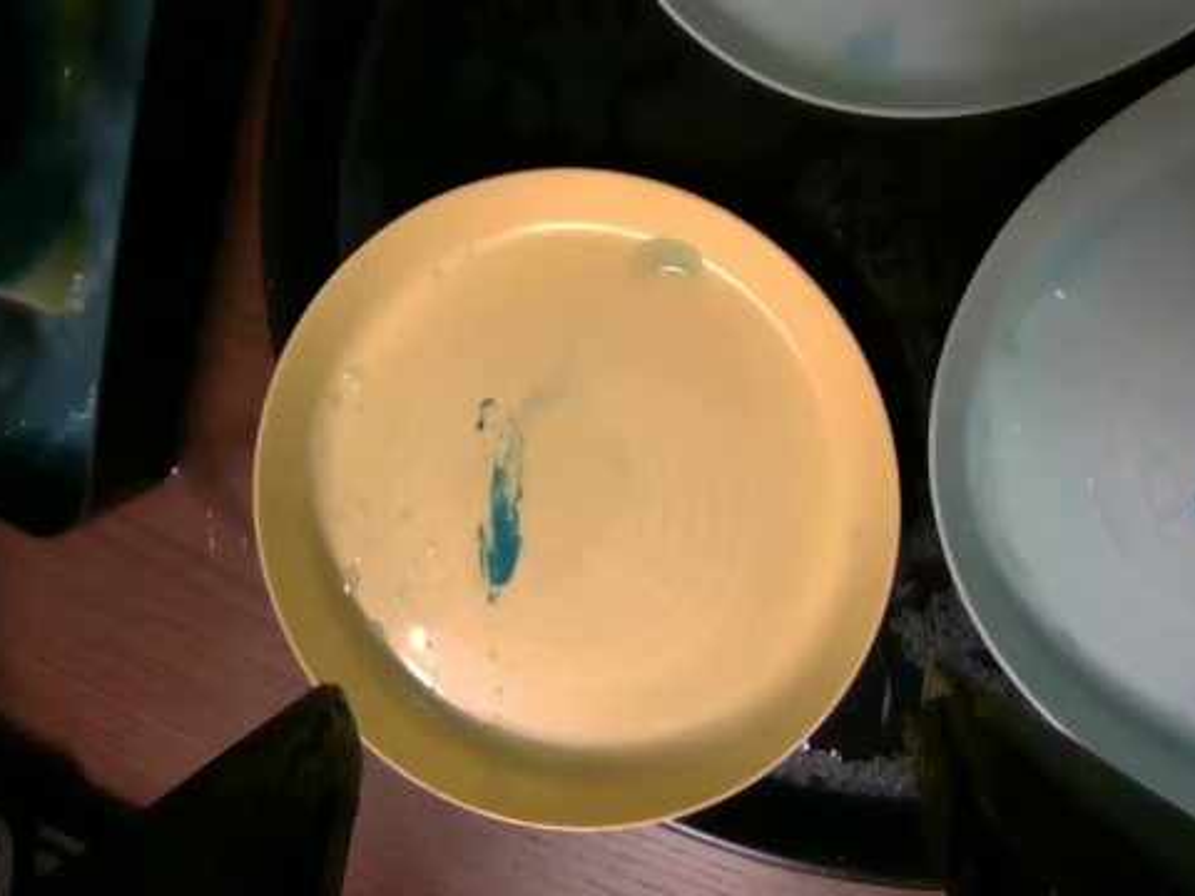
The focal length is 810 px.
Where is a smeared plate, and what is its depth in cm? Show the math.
Location: (581, 474)
Edges: (368, 245), (787, 751)
Apparent span = sqrt((787 - 368)^2 + (751 - 245)^2) = 657 px
True span: about 18.1 cm
Depth = focal length * true span / apparent span = 810 * 18.1 / 657 = 22.3 cm
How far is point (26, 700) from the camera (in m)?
0.344
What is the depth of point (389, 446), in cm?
24.9
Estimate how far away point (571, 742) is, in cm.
24.4
